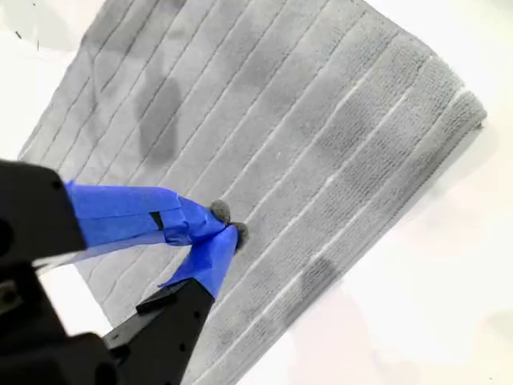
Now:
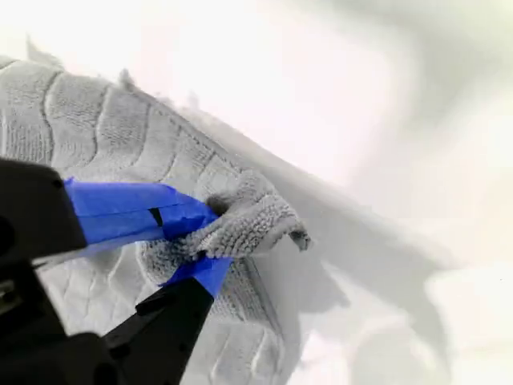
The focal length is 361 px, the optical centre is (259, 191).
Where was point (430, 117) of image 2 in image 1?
out of view
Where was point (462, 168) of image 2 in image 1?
out of view
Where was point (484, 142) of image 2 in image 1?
out of view
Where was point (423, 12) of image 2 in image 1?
out of view
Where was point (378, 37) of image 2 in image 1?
out of view
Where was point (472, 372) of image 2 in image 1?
out of view
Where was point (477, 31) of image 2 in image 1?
out of view
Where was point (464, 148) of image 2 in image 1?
out of view
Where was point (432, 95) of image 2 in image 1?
out of view
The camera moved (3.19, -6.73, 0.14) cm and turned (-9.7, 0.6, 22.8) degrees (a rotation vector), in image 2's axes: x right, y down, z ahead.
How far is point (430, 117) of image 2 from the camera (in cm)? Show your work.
Same point in image 1: out of view, so can't triangulate
Depth: about 14.5 cm
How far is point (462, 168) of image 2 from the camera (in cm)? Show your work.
Same point in image 1: out of view, so can't triangulate
Depth: about 14.8 cm
